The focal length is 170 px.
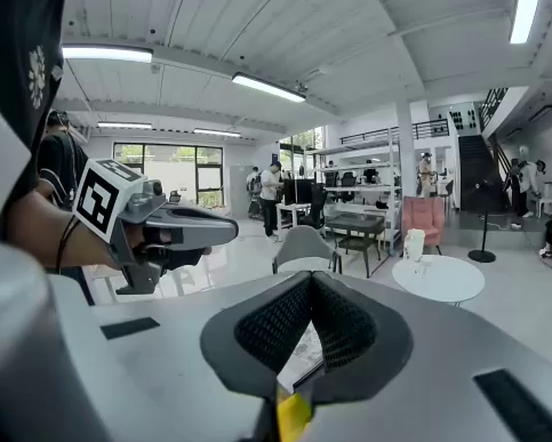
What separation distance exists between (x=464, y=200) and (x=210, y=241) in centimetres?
528.0

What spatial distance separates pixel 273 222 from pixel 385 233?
2.240m

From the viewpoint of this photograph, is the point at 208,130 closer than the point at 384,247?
No

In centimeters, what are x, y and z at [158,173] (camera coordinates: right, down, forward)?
(-389.0, -139.1, 518.4)

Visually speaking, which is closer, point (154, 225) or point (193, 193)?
point (154, 225)

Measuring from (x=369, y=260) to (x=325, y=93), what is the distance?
3100 millimetres

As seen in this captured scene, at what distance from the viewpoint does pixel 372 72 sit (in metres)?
1.776

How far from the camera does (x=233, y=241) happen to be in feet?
13.221

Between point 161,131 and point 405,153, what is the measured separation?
6.465 m

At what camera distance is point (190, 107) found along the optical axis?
10.871 ft

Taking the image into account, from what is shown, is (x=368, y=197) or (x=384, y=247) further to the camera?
(x=368, y=197)

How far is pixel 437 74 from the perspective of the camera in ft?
4.440

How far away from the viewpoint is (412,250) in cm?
77.5

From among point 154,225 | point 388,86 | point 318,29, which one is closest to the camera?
point 154,225

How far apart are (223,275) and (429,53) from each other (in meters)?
4.308

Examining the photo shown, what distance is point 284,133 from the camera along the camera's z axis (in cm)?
471.8

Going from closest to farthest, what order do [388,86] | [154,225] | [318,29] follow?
[154,225] < [318,29] < [388,86]

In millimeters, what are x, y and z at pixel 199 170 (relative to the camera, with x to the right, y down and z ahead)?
(-2561, -1562, 5490)

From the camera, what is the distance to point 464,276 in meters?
0.569

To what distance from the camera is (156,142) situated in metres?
4.879

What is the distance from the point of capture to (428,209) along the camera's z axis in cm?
212.9

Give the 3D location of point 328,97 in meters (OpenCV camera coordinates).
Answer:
(0.986, -2.478, 2.820)

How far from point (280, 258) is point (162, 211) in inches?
48.85
